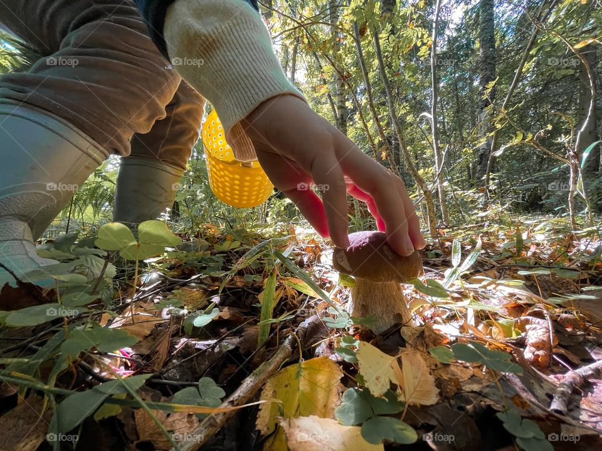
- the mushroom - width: 62 millimetres
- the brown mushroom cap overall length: 73 millimetres
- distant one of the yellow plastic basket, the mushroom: The yellow plastic basket
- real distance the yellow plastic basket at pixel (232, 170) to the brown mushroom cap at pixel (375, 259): 352 millimetres
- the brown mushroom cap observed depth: 267 millimetres
